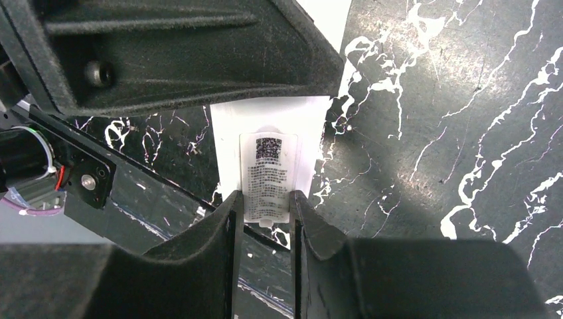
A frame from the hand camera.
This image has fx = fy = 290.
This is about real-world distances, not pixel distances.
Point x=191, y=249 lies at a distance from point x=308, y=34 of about 2.7 inches.
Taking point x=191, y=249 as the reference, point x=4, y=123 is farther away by 10.8 inches.
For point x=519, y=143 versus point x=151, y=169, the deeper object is point x=151, y=169.
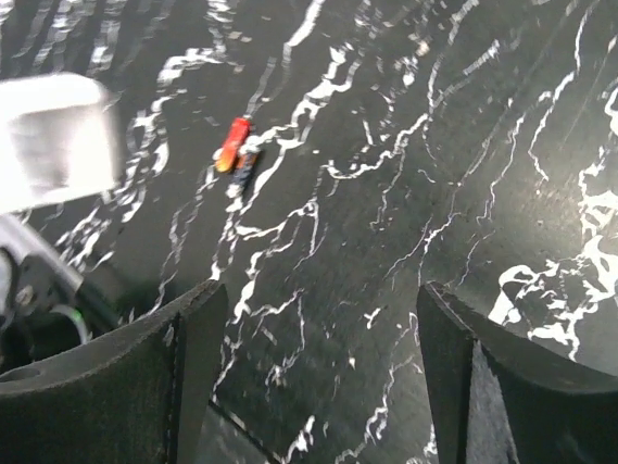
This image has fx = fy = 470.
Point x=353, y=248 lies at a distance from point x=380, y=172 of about 2.2 inches.
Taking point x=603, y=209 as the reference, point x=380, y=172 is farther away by 2.4 inches.
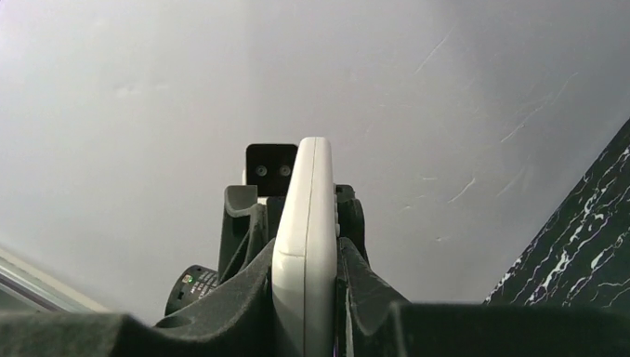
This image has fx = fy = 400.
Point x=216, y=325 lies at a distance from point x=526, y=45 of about 28.3 inches.
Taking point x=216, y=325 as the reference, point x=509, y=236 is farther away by 24.6 inches.
